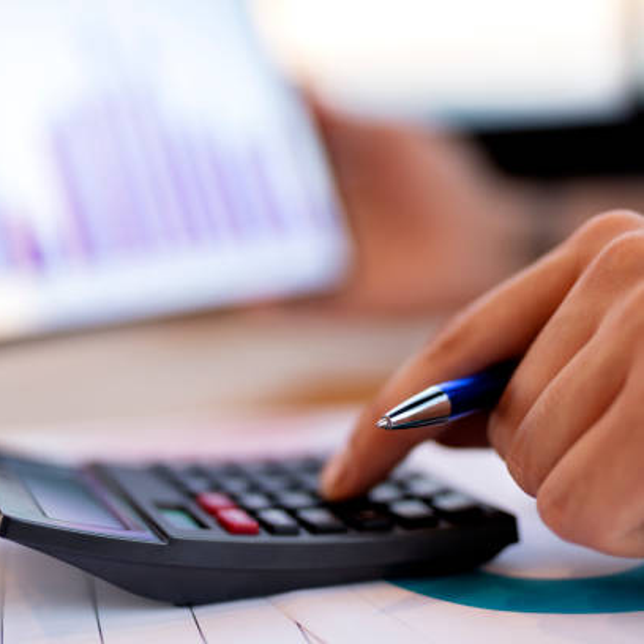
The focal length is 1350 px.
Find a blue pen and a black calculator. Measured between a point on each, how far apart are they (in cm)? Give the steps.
Blue pen: at (450, 400), depth ≈ 40.5 cm
Black calculator: at (231, 524), depth ≈ 40.1 cm
Offset in the image plane ≈ 7.6 cm
Depth offset = 40.5 - 40.1 = 0.4 cm
Total distance = √(offset in the image plane² + depth offset²) = √(7.6² + 0.4²) = 7.6 cm
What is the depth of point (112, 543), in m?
0.375
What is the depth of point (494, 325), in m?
0.419
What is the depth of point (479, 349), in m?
0.419
